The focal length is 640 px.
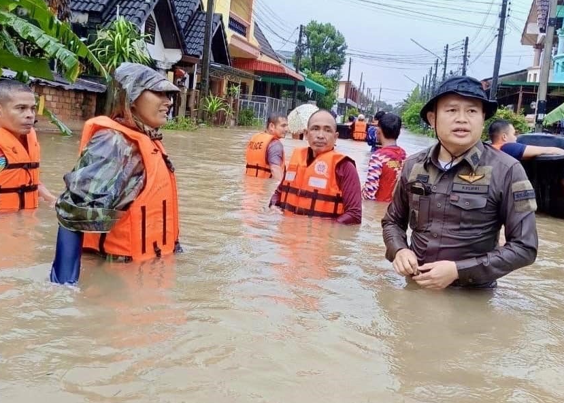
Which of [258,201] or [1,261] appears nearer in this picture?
[1,261]

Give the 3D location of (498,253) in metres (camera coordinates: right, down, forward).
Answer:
(1.11, 0.27, 3.28)

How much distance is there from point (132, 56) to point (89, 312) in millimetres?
13844

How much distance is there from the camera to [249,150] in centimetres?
923

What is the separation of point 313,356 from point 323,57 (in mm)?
60924

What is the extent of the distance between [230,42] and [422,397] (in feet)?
94.4

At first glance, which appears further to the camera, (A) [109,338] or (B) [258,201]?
(B) [258,201]

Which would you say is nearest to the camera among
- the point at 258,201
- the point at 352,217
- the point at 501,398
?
the point at 501,398

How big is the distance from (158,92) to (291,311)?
1420 mm

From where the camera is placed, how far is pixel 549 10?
64.1ft

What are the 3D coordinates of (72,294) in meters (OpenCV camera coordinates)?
(-1.08, 0.48, 3.33)

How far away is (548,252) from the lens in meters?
5.96

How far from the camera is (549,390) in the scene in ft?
8.51

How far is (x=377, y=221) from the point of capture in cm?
666

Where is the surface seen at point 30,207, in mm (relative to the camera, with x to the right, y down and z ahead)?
(-2156, 55, 5508)

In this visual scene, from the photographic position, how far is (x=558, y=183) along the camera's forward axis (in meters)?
8.25

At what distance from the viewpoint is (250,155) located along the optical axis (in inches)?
362

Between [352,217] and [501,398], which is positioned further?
[352,217]

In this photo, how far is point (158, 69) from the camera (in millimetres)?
22025

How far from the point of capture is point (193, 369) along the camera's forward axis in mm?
2554

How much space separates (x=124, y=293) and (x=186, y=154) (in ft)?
30.3

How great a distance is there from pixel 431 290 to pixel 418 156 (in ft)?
2.56

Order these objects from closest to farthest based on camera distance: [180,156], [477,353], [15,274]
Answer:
[477,353]
[15,274]
[180,156]
